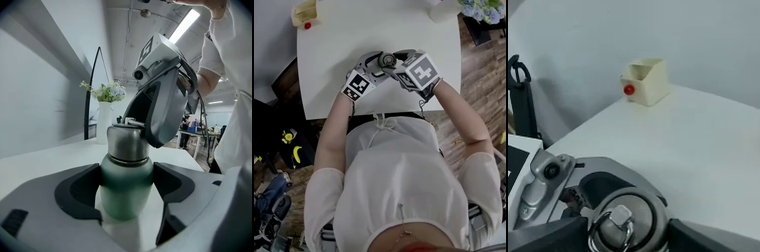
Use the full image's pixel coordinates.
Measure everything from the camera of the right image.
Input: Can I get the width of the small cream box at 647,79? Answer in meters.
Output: 0.130
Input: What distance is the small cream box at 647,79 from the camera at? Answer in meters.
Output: 0.376
